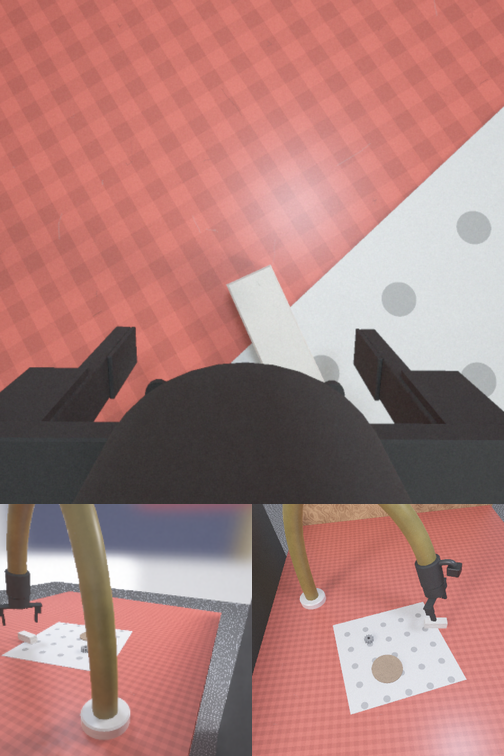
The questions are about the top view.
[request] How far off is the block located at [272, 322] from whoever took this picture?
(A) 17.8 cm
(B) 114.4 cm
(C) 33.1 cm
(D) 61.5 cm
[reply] A
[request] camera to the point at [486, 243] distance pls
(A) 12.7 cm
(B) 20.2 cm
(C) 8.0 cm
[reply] B
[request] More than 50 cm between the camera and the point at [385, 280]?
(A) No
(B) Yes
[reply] A
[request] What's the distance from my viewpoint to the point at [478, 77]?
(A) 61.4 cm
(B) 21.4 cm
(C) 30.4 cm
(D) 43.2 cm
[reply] B
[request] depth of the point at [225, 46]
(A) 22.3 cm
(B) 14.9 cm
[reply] A
